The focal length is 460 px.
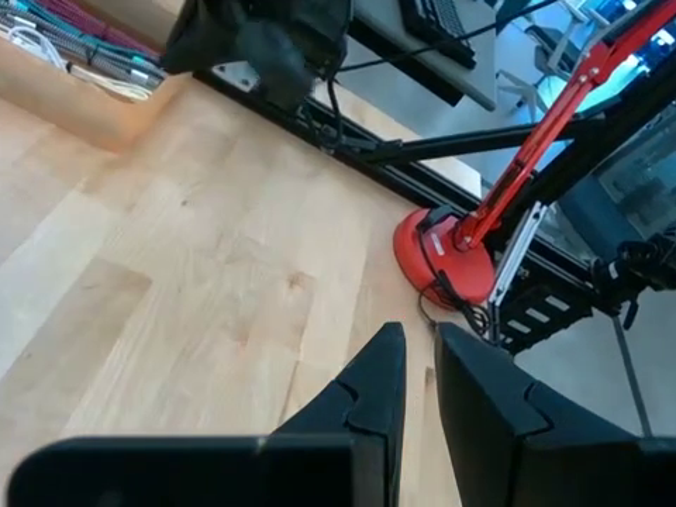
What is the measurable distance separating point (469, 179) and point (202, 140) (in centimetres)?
44.5

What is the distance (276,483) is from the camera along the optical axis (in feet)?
0.121

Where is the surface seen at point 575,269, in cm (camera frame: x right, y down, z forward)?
(39.7, 2.7, 73.1)

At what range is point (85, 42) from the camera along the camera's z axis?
0.502 metres

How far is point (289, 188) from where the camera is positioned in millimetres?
545

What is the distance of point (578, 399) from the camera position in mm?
1955

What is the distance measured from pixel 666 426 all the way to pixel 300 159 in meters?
2.536

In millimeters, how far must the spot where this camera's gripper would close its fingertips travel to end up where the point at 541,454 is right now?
57

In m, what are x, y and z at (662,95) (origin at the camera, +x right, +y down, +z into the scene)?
(0.361, -0.177, 0.477)

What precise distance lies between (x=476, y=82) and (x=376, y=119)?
27.1cm

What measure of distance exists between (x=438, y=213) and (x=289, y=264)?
0.197 m

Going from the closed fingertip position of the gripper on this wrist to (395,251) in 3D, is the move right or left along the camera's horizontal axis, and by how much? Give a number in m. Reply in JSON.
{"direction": "right", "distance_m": 0.053}

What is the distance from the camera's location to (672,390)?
2.383 metres

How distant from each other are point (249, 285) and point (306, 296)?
58mm

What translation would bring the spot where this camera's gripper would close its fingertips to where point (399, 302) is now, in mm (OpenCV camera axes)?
(52, 36, 414)

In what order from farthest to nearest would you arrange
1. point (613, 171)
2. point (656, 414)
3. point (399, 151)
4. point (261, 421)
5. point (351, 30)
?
point (613, 171)
point (656, 414)
point (351, 30)
point (399, 151)
point (261, 421)

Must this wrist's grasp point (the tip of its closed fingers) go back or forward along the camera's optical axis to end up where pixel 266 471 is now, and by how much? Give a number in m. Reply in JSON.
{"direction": "back", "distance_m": 0.072}

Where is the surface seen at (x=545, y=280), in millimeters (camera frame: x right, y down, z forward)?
(334, 44, 706)

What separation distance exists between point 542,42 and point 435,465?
372.1 centimetres

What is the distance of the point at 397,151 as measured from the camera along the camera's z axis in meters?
0.600

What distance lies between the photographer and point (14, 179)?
0.395 meters

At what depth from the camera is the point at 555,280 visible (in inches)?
27.67

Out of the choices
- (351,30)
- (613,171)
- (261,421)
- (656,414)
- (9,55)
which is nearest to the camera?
(261,421)

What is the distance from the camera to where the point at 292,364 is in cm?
41.5

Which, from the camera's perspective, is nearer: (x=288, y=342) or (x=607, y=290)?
(x=288, y=342)

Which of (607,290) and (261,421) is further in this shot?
(607,290)

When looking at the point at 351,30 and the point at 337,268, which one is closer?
the point at 337,268
